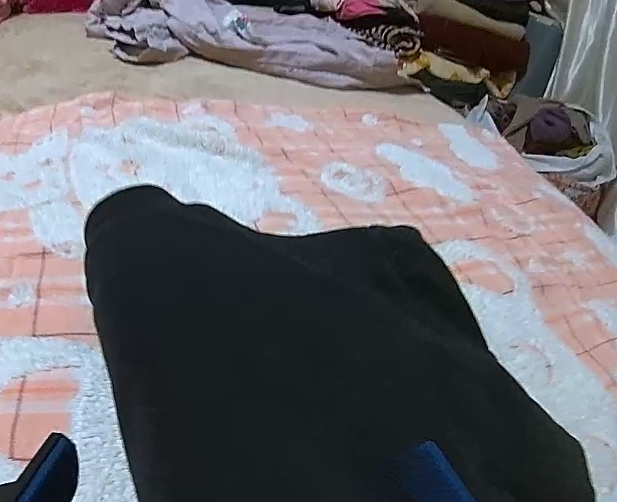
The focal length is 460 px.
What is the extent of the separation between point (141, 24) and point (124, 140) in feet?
1.543

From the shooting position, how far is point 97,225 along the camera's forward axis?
0.230m

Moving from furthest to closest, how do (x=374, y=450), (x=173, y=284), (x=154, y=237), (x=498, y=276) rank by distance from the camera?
1. (x=498, y=276)
2. (x=154, y=237)
3. (x=173, y=284)
4. (x=374, y=450)

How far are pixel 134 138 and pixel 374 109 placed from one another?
395mm

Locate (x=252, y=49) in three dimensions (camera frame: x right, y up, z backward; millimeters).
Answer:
(-88, 356, -754)

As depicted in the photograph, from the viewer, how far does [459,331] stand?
23.8 centimetres

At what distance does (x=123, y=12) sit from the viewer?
0.881 meters

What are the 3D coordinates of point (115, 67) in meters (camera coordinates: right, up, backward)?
(-0.309, 0.320, -0.685)

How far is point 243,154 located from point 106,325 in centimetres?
29.5

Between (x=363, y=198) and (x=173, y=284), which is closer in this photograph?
(x=173, y=284)

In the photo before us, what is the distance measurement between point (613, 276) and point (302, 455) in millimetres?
470

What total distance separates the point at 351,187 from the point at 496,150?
0.366 metres

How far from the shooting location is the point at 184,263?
0.667 feet

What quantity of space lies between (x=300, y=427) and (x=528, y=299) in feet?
0.922

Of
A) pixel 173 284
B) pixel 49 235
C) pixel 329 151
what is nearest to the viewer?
pixel 173 284

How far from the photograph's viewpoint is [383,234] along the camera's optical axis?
280 millimetres

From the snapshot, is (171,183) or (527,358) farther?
(171,183)

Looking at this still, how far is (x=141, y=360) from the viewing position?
0.167 metres

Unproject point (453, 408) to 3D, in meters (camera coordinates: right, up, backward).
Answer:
(0.062, -0.063, -0.178)

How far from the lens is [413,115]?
2.405 ft

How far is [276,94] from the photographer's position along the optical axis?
669 millimetres

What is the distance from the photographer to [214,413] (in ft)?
0.494

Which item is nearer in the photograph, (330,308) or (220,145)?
(330,308)
